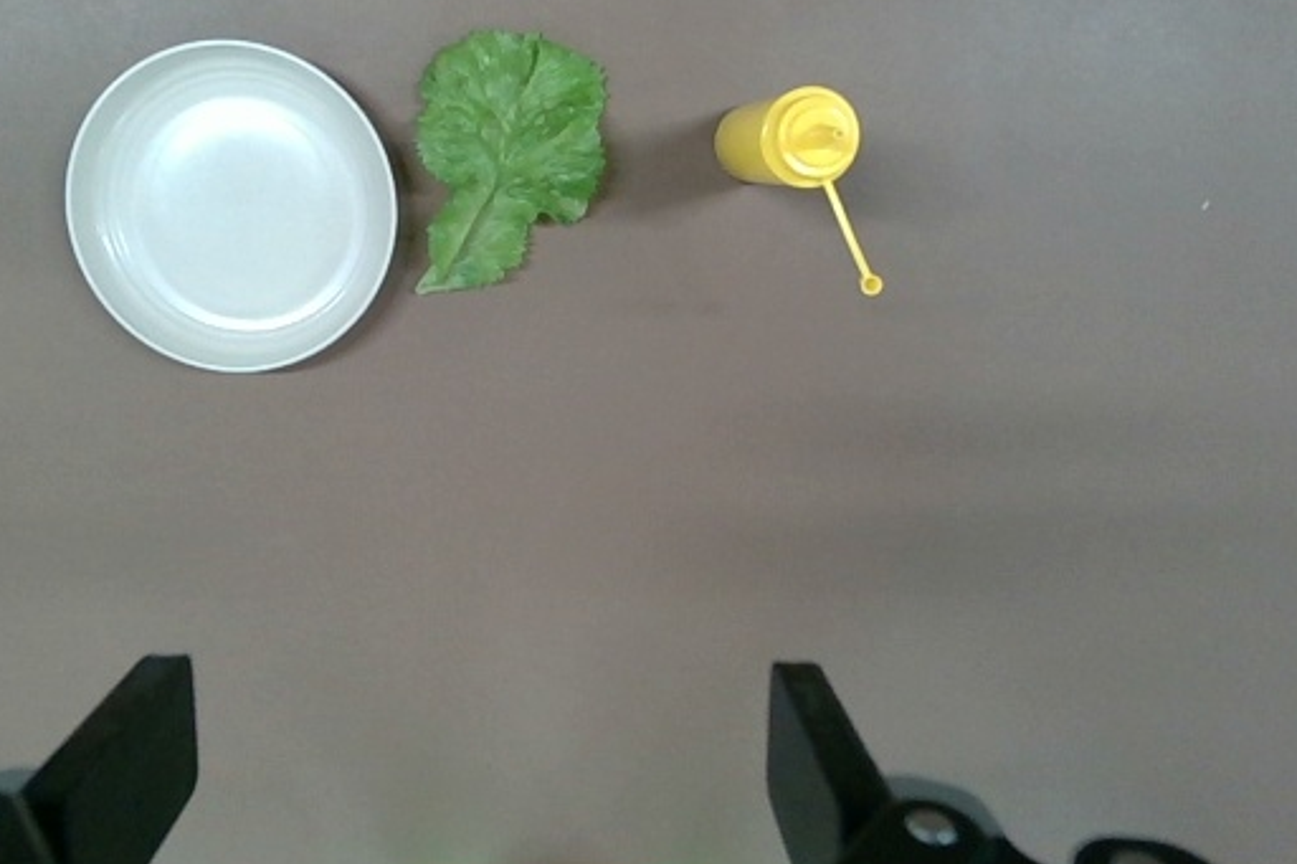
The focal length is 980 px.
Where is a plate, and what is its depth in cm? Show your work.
Position in the image: (231, 191)
Edges: (231, 41), (231, 371)
Span in pixels = 371 - 41 = 330 px
True span: about 19.9 cm
Distance from the camera = focal length * true span / span in pixels = 980 * 19.9 / 330 = 59.1 cm
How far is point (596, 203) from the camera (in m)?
0.612
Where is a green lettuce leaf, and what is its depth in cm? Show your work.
Position in the image: (507, 127)
Edges: (510, 33), (514, 269)
Span in pixels = sqrt((514 - 510)^2 + (269 - 33)^2) = 236 px
True span: about 14.1 cm
Distance from the camera = focal length * true span / span in pixels = 980 * 14.1 / 236 = 58.6 cm
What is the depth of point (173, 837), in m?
0.686
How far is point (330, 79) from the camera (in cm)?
57.6
